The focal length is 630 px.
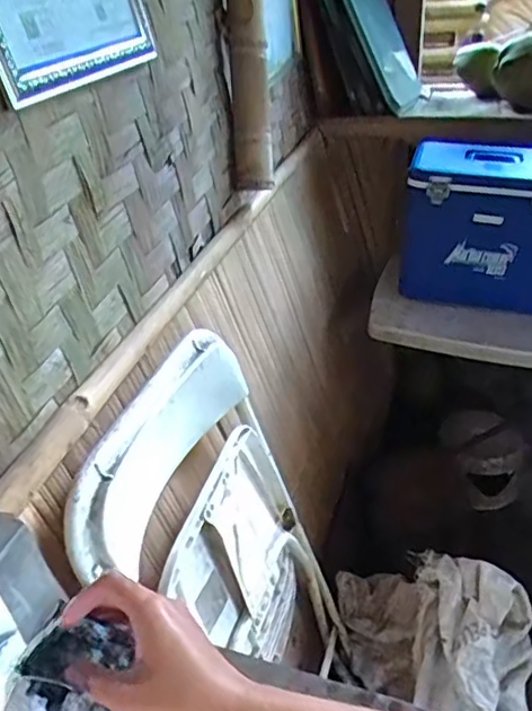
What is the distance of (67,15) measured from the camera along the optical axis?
0.768m

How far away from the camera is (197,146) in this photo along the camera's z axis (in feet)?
3.629

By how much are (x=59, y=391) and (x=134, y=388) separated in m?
0.140

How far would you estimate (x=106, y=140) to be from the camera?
859 millimetres

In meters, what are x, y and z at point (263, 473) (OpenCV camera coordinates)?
(-0.005, 0.204, 1.095)

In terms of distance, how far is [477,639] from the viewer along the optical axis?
1.177 meters

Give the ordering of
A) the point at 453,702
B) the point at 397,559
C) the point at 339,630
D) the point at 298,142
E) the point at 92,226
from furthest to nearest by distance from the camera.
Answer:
the point at 397,559
the point at 298,142
the point at 339,630
the point at 453,702
the point at 92,226

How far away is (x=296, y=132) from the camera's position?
5.302 ft

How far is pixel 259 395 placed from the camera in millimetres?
1270

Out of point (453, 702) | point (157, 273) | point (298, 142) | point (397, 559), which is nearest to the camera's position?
point (157, 273)

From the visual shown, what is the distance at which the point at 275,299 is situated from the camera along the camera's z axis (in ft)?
4.608

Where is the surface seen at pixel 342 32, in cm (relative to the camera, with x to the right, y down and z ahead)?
(19.8, -84.1, 162.3)

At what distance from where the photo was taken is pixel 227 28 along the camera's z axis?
121.4 cm

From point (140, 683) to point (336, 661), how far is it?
113.7cm

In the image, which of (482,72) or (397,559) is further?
(397,559)

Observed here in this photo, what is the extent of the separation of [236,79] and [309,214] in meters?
0.514

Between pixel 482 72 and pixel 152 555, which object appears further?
pixel 482 72

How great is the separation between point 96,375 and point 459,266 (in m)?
1.001

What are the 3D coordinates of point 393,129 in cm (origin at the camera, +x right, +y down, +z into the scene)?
(34.9, -61.7, 171.1)

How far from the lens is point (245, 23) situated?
1.190m

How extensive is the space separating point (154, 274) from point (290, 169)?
0.706 metres

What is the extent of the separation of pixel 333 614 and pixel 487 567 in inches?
12.75

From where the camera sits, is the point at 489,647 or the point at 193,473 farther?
the point at 489,647
